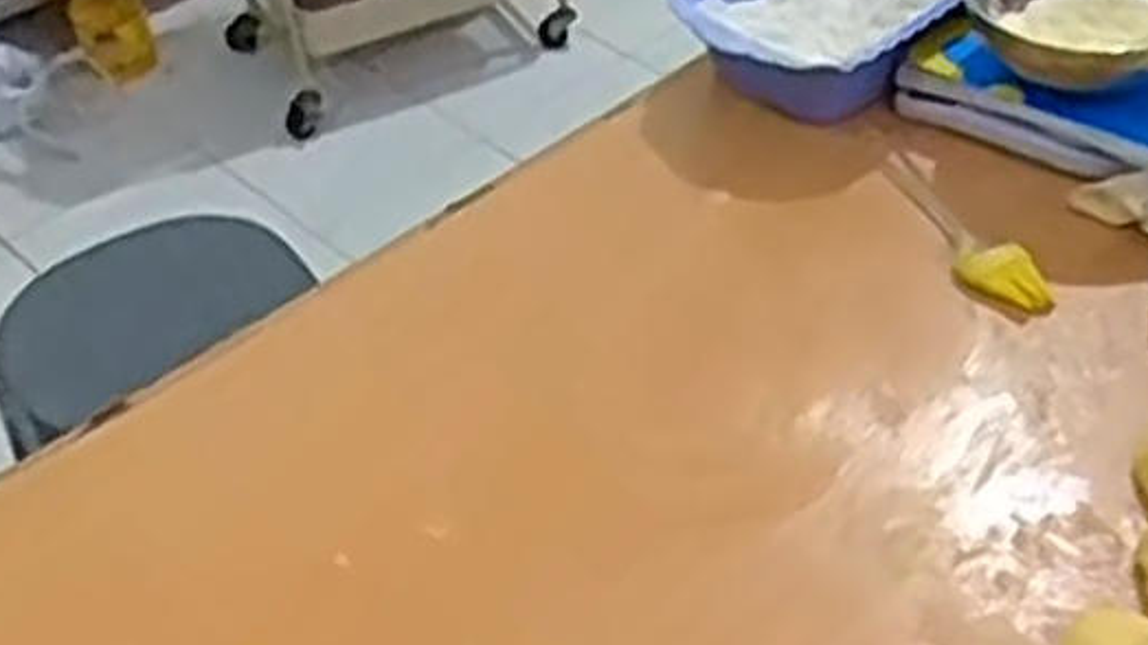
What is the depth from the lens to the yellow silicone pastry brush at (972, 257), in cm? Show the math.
Opposite edges: (885, 170), (1055, 304)
Actual size across the view ≈ 13.7 cm
Size in pixels = sqrt((1055 - 885)^2 + (304 - 170)^2) = 216 px
Focal length ≈ 1560 px
Distance from the camera = focal length * actual size / size in pixels = 1560 * 13.7 / 216 = 98.9 cm
